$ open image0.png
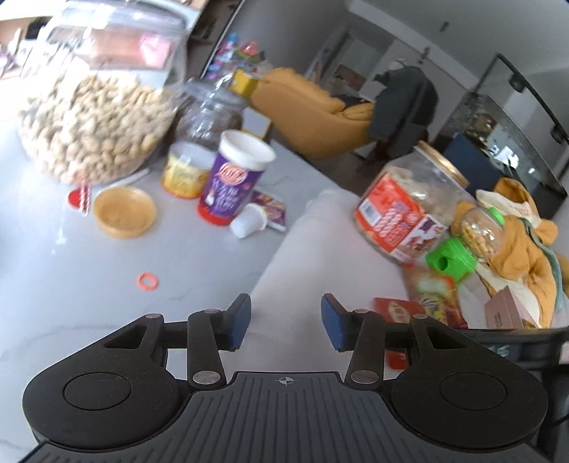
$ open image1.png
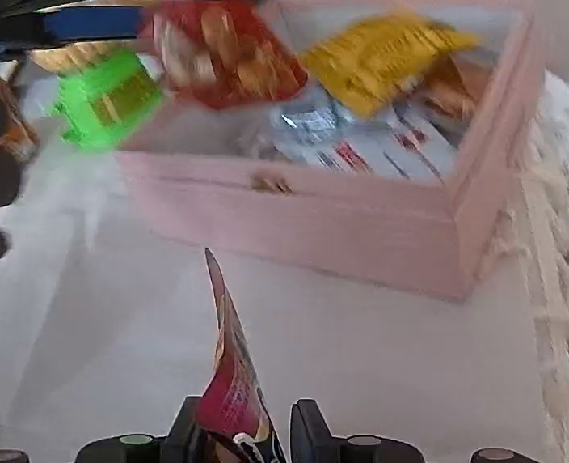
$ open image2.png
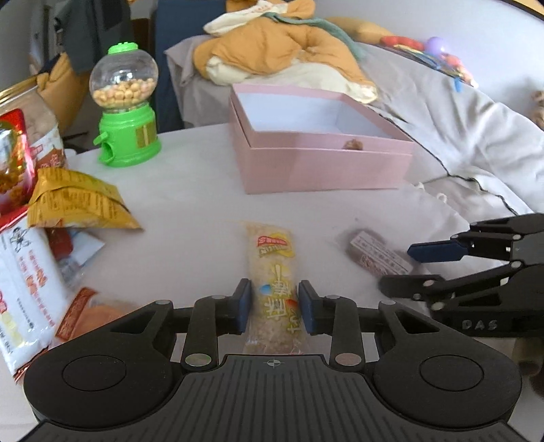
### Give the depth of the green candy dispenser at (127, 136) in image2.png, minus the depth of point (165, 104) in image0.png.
-119 mm

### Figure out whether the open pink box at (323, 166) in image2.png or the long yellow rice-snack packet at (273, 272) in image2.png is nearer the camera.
The long yellow rice-snack packet

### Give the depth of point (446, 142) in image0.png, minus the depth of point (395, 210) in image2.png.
1082 mm

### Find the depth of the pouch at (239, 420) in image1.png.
110 mm

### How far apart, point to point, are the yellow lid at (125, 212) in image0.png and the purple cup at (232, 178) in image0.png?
150 mm

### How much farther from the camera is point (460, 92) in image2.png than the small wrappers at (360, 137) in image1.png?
299 mm

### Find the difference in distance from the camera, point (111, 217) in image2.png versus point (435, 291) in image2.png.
40 mm

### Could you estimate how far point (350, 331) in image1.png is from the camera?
273 mm

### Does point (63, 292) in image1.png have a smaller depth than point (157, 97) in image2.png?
Yes

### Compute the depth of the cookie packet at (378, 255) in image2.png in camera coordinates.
200 mm

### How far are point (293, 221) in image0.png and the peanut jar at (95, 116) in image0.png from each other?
390 mm

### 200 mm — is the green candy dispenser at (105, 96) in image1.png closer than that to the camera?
No

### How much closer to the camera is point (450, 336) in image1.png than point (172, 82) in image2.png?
958 mm

